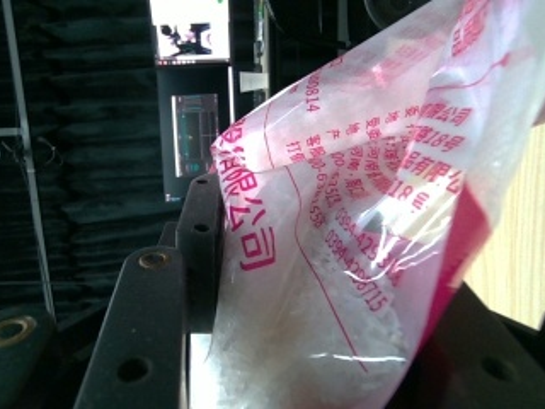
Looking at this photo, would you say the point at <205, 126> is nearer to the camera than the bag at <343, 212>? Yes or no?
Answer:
No.
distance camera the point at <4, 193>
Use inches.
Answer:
Roughly 65.6 inches from the viewpoint.
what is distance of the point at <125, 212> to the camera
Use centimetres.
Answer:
That's 175.1 centimetres.
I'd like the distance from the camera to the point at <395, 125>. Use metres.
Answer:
0.092 metres.
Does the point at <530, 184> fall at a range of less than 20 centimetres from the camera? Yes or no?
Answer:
No.
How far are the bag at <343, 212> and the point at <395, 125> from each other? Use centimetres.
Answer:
Around 2.6 centimetres.
